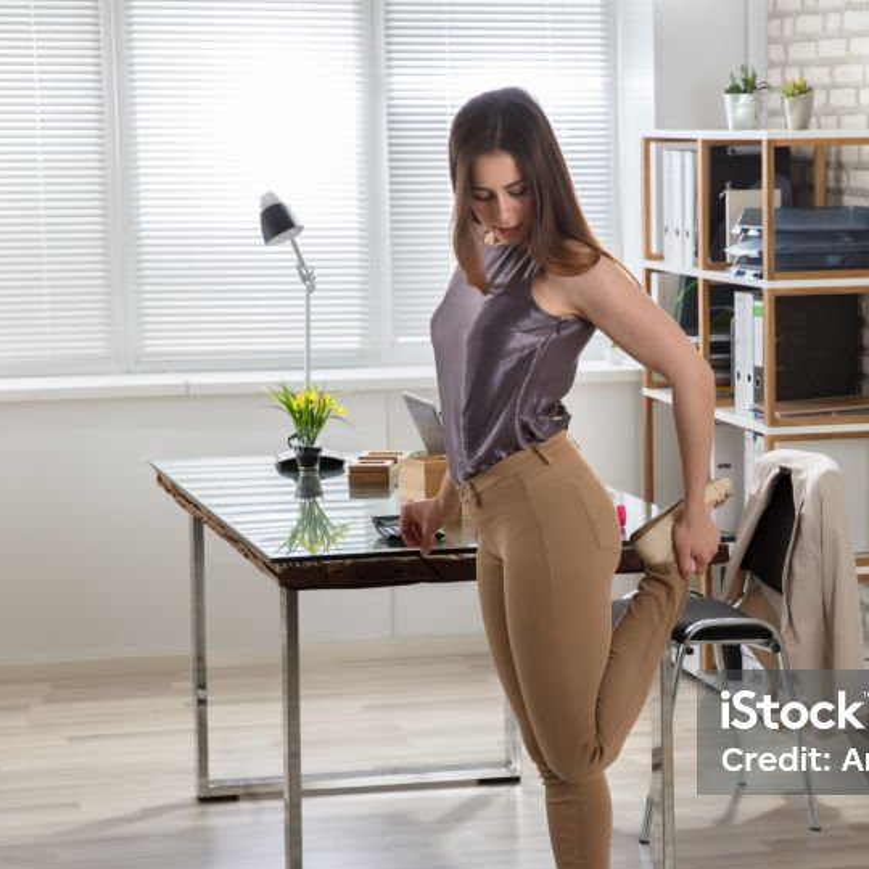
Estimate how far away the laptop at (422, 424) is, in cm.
436.3
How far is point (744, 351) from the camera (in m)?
5.64
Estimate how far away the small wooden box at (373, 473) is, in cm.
457.8
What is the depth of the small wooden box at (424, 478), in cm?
425.8
